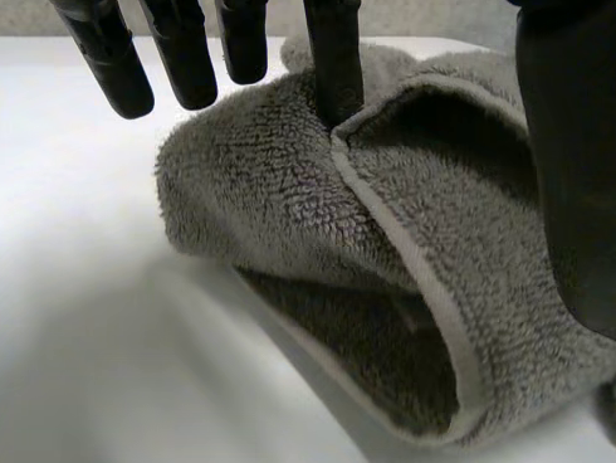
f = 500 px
measured depth of the spot at pixel [126, 238] - 10.7 in
sensor-to-spot at pixel [138, 273] distance - 9.8 in
more distant of the spot at pixel [11, 110] / the spot at pixel [13, 381] - the spot at pixel [11, 110]
the spot at pixel [35, 188] depth from viewpoint - 12.1 in
